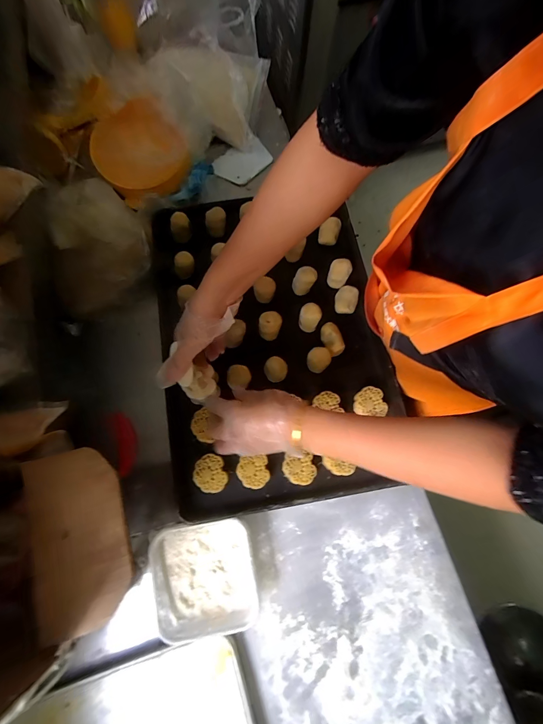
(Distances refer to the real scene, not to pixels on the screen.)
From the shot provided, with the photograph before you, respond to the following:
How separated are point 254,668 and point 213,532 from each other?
220mm

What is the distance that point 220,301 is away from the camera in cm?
42.5

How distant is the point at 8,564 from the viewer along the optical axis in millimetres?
330

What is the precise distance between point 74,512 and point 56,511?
0.01 meters

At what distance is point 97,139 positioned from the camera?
64.1cm

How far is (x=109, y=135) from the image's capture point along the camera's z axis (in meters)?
0.64

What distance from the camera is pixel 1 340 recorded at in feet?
1.13

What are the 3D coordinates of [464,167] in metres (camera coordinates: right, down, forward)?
(0.145, -0.146, 0.238)

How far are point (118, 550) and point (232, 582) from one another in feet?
1.03

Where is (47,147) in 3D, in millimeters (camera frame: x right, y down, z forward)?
(-455, -437, 646)

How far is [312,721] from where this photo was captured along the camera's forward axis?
491 mm

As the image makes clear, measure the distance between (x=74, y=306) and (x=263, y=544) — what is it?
567mm

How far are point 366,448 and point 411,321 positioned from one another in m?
0.17

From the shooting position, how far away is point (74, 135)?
2.173 ft

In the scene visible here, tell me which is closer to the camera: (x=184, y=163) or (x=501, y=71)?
(x=501, y=71)

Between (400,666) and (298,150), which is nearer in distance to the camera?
(298,150)

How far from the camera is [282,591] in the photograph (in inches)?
21.33

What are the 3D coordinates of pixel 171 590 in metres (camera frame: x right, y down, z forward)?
(-0.159, 0.365, 0.508)

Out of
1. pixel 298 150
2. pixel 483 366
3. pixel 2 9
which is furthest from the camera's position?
pixel 2 9

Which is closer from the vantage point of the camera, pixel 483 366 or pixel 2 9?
pixel 483 366

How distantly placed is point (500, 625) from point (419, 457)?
56.33 inches

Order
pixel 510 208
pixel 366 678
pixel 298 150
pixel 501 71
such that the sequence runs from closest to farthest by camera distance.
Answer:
1. pixel 501 71
2. pixel 510 208
3. pixel 298 150
4. pixel 366 678

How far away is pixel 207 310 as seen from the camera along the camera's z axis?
0.42 m
